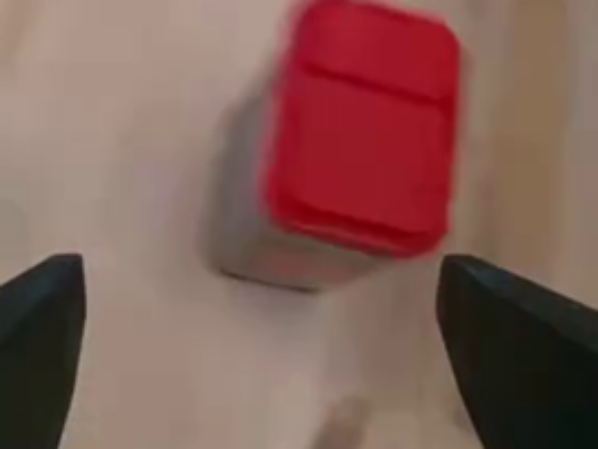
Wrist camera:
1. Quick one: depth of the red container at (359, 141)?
17 cm
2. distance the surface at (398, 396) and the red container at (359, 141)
11 cm
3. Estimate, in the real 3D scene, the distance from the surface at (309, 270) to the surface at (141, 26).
11 cm
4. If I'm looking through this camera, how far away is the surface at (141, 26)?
25 cm
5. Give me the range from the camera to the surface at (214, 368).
23 cm
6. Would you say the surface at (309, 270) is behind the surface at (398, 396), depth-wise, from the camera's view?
no
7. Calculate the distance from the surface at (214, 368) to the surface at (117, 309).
4 cm
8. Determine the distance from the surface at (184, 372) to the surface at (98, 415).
3 cm
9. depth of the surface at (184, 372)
22 cm
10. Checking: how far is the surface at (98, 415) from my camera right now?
21 cm
